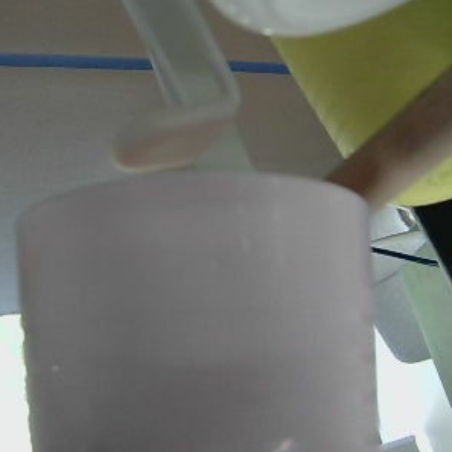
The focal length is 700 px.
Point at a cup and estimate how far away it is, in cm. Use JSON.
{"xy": [200, 312], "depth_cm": 9.6}
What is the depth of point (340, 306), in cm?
10.5
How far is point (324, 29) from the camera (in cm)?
11.5
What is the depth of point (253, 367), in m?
0.095
